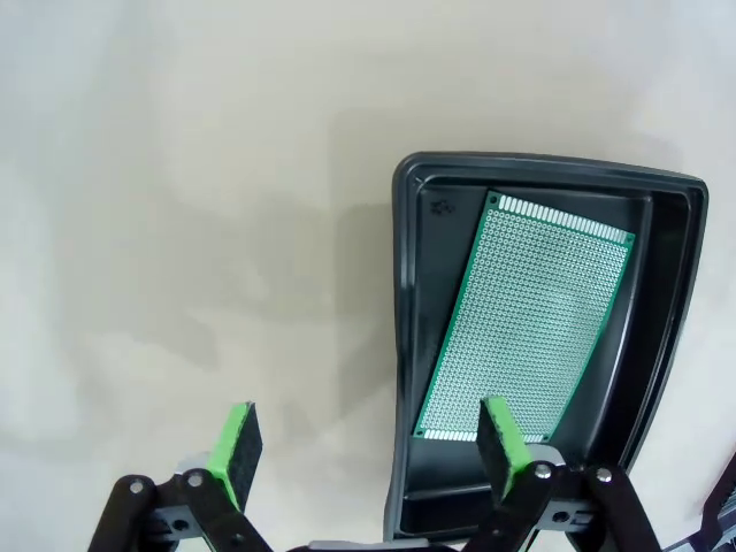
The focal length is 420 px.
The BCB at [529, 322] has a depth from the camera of 6.9 inches.
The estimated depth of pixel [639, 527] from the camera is 2.7 inches.
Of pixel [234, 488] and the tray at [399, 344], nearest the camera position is pixel [234, 488].
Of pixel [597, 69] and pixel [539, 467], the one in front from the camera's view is pixel [539, 467].
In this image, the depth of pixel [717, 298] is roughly 7.3 inches.
